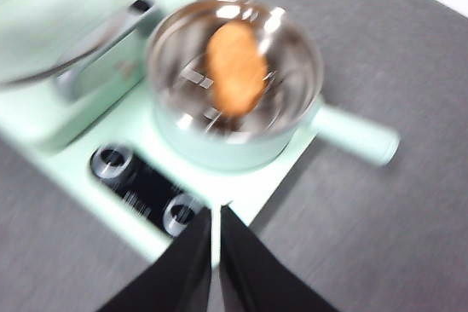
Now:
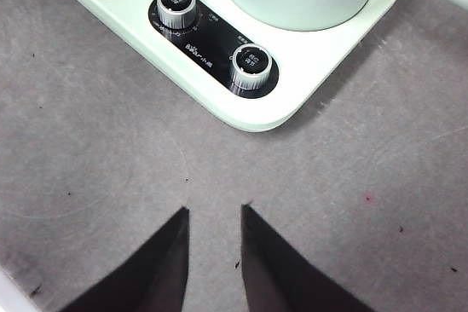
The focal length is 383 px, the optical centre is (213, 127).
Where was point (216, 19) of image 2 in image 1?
[151, 170]
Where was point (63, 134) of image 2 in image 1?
[7, 285]
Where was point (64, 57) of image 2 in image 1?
[10, 201]
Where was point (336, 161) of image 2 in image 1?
hidden
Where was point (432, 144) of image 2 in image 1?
[359, 265]
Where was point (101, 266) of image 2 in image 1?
out of view
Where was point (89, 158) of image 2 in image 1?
[32, 309]
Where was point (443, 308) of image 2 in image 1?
out of view
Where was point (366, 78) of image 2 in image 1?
[297, 201]
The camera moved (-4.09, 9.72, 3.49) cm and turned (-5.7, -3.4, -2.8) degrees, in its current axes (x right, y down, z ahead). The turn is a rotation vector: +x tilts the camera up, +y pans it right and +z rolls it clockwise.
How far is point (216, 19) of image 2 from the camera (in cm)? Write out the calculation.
Same point in image 1: (151, 170)
Lens distortion: small
With the camera's turn undone = (151, 170) rotated by (5.7, 3.4, 2.8) degrees = (173, 129)
Parallax in y = 129 - 19 = 110 px
Pixels from centre = 129 - 127 = 2 px
Depth = (focal length * move down - pixels from centre * move ahead) / parallax = (383 * 9.72 - 2 * 3.49) / 110 = (3722.76 - 6.98) / 110 = 3715.78 / 110 = 33.8 cm
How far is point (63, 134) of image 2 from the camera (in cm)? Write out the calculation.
Same point in image 1: (7, 285)
Lens distortion: small
With the camera's turn undone = (7, 285) rotated by (5.7, 3.4, 2.8) degrees = (36, 229)
Parallax in y = 229 - 134 = 95 px
Pixels from centre = 229 - 127 = 102 px
Depth = (focal length * move down - pixels from centre * move ahead) / parallax = (383 * 9.72 - 102 * 3.49) / 95 = (3722.76 - 355.98) / 95 = 3366.78 / 95 = 35.4 cm
